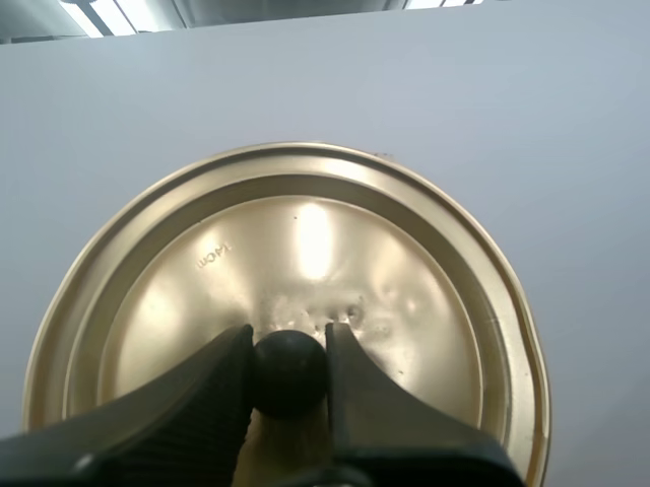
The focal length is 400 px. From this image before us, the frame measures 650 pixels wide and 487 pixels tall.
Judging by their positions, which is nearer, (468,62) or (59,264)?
(59,264)

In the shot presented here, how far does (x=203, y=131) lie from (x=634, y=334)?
509mm

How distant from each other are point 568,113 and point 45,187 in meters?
0.566

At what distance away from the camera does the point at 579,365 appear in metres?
0.415

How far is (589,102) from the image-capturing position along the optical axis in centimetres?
44.5

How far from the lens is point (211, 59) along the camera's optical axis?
16.70 inches

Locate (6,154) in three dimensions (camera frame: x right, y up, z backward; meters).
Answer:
(-0.330, 0.089, -0.396)

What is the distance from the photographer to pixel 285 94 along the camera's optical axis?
423 millimetres

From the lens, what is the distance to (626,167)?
43.5 centimetres

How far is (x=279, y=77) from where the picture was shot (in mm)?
426

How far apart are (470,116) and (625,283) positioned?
0.246 m

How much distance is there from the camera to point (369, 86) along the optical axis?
0.431 m

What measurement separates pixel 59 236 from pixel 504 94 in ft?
1.624

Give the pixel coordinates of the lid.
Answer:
[407,284]

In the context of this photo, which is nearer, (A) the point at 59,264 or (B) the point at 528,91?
(A) the point at 59,264

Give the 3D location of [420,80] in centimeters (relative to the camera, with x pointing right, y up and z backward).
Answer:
(9.8, 18.0, -43.6)

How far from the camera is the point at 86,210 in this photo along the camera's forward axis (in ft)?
1.297
